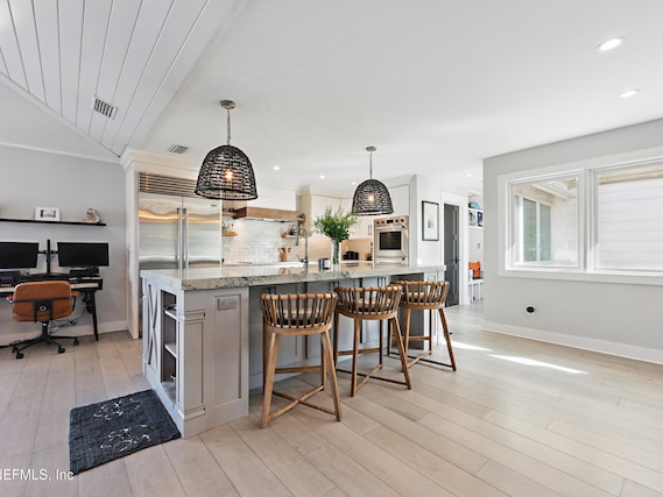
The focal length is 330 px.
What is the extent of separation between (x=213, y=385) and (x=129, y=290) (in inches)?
126

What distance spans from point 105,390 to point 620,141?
572 cm

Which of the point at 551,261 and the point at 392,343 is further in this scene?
the point at 551,261

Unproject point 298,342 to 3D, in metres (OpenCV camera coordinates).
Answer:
(-0.30, 0.85, 2.92)

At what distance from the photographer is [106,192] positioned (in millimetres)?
4521

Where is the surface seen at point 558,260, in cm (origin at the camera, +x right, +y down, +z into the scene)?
(297, 15, 439)

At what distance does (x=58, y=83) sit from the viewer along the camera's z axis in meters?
2.85

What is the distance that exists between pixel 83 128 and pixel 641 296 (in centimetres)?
664

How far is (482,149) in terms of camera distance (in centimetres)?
447

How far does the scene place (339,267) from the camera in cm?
363

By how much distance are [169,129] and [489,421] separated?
401cm

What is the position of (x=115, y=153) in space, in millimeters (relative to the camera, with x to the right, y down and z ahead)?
(-3025, -1340, 4443)

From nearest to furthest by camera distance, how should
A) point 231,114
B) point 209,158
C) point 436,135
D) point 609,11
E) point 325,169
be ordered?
point 609,11 → point 209,158 → point 231,114 → point 436,135 → point 325,169

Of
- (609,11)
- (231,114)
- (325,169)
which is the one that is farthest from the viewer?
(325,169)

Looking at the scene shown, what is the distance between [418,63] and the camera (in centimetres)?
242

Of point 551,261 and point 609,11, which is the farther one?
point 551,261

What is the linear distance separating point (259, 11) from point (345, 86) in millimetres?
1036

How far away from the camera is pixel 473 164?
520cm

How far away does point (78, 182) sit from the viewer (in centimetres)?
434

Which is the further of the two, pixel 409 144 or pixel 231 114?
pixel 409 144

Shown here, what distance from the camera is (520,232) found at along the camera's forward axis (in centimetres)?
472

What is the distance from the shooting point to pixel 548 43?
221 centimetres

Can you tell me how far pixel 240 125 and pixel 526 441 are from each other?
3.64m
